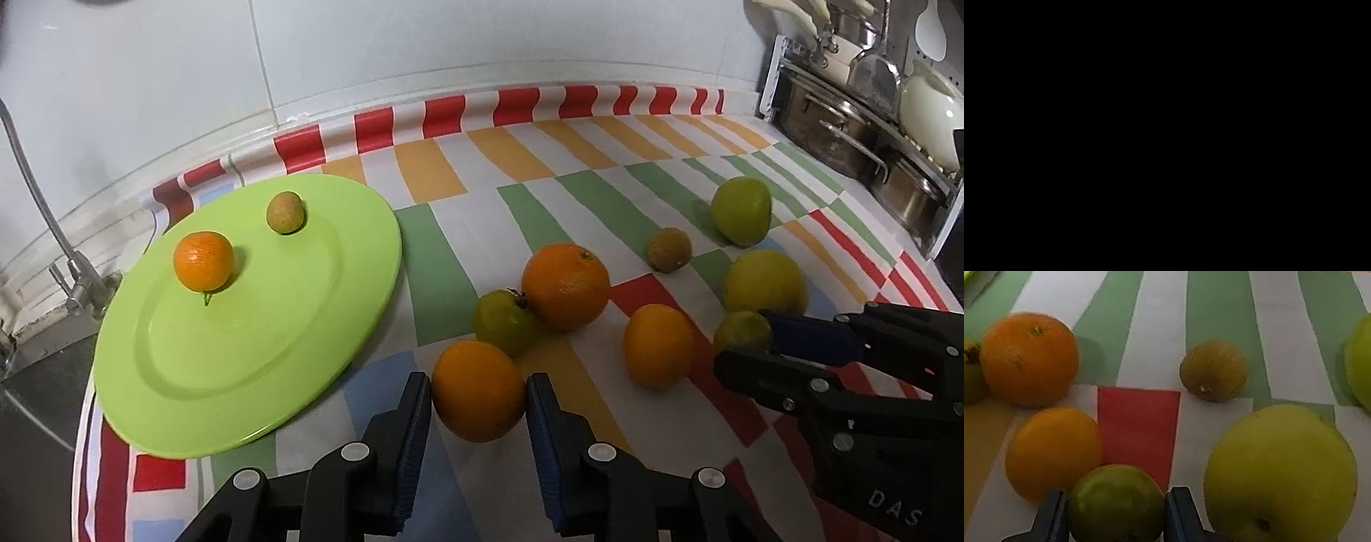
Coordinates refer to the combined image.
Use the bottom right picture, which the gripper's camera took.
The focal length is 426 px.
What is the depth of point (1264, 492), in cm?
10.9
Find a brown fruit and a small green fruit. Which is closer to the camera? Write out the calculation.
Brown fruit: at (1211, 369), depth ~ 16.8 cm
Small green fruit: at (1117, 509), depth ~ 11.0 cm
Depths: 11.0 < 16.8
Closer: small green fruit
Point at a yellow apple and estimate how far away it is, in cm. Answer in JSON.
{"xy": [1281, 481], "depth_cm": 10.6}
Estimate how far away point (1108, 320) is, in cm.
22.3
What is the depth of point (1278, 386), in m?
0.182
